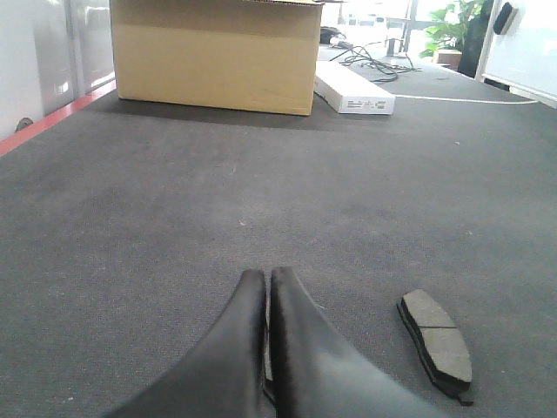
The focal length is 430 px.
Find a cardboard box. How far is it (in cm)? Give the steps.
Position in the image: (232, 54)
Edges: (114, 57), (316, 57)
Span in pixels = 316 - 114 = 202 px
Real span ≈ 45.1 cm
Depth = focal length * real span / span in pixels = 430 * 45.1 / 202 = 96.0 cm
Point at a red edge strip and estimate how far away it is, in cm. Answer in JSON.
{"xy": [103, 91], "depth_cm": 111.1}
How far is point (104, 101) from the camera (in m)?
1.001
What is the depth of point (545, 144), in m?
0.935
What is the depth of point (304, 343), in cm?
8.1
